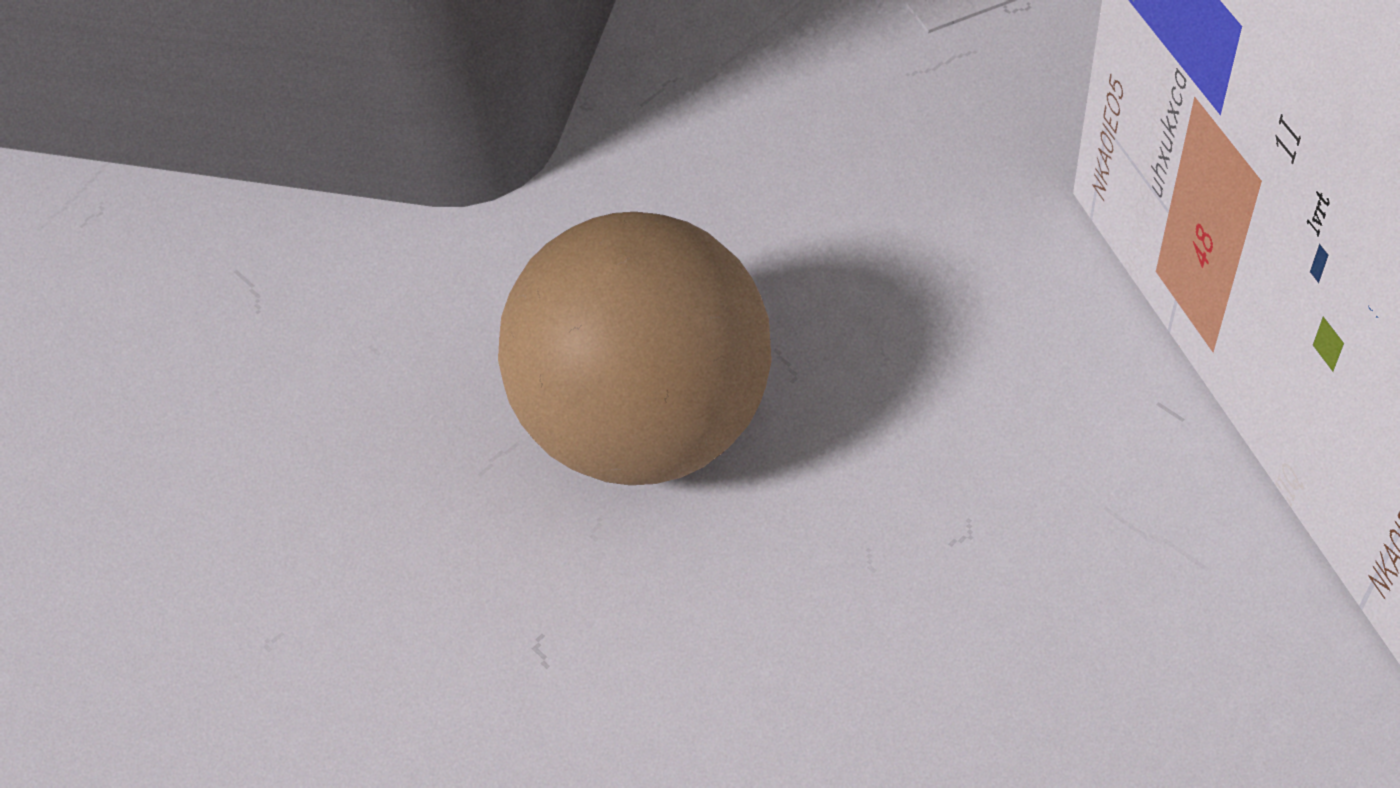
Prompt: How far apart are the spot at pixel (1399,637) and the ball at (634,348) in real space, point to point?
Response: 4.6 in

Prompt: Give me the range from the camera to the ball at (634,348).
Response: 9.5 in

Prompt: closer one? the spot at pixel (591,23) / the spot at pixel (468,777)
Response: the spot at pixel (468,777)

